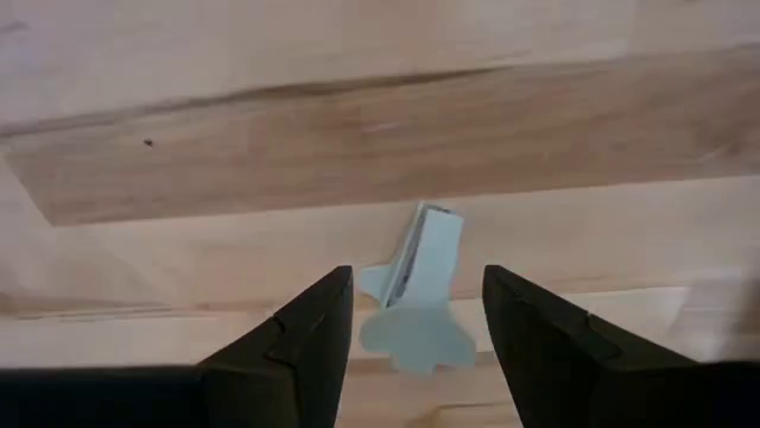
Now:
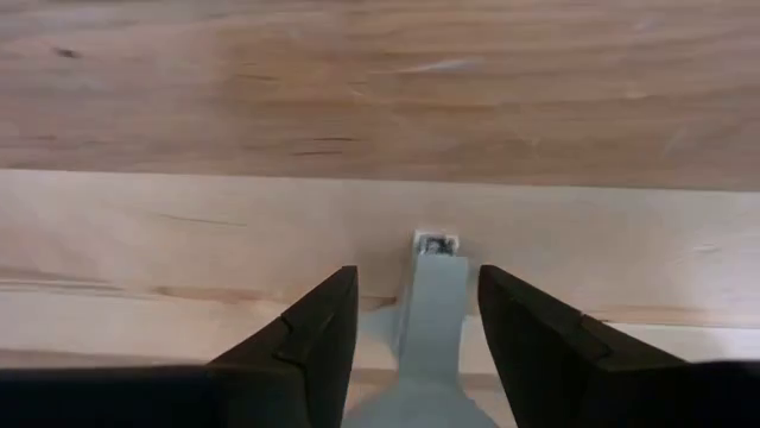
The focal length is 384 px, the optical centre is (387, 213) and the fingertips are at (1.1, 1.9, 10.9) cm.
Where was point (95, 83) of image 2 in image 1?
[165, 159]
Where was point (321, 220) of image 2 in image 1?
[331, 237]
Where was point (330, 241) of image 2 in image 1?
[338, 253]
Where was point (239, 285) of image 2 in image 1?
[265, 297]
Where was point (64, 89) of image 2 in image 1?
[144, 165]
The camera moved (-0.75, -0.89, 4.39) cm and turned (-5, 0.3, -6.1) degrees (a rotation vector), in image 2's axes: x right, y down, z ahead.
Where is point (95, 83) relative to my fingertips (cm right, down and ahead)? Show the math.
In image 1: (165, 159)
Lens distortion: small
With the camera's turn undone = (165, 159) rotated by (5, -0.3, 6.1) degrees = (167, 100)
Shift in x = 167 − 95 = 72 px
Pixels from centre = 167 − 387 = -220 px
Depth = (focal length × move right − pixels from centre × move ahead) ÷ shift = (384 × (-0.75) − (-220) × 4.39) ÷ 72 = (-288 − (-965.8)) ÷ 72 = 677.8 ÷ 72 = 9.4 cm
Right of the camera = (x − centre x) × depth ÷ focal length = (95 − 387) × 9.4 ÷ 384 = -7.1 cm
Down from the camera = (y − centre y) × depth ÷ focal length = (83 − 213) × 9.4 ÷ 384 = -3.2 cm
Offset = (right, down, depth) − fingertips = (-7.1, -3.2, 9.4) − (1.1, 1.9, 10.9) = (-8.2, -5.1, -1.5) cm
Between the fingers? no
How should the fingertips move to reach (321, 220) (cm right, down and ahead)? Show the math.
In image 1: (331, 237)
Lens distortion: small
With the camera's turn undone = (331, 237) rotated by (5, -0.3, 6.1) degrees = (329, 197)
Shift in y = 197 − 220 = -23 px
Pixels from centre = 197 − 213 = -16 px
Depth = (focal length × move down − pixels from centre × move ahead) ÷ shift = (384 × (-0.89) − (-16) × 4.39) ÷ (-23) = (-341.76 − (-70.24)) ÷ (-23) = -271.52 ÷ (-23) = 11.8 cm
Right of the camera = (x − centre x) × depth ÷ focal length = (321 − 387) × 11.8 ÷ 384 = -2.0 cm
Down from the camera = (y − centre y) × depth ÷ focal length = (220 − 213) × 11.8 ÷ 384 = 0.2 cm
Offset = (right, down, depth) − fingertips = (-2.0, 0.2, 11.8) − (1.1, 1.9, 10.9) = (-3.1, -1.7, 0.9) cm
Between the fingers? maybe
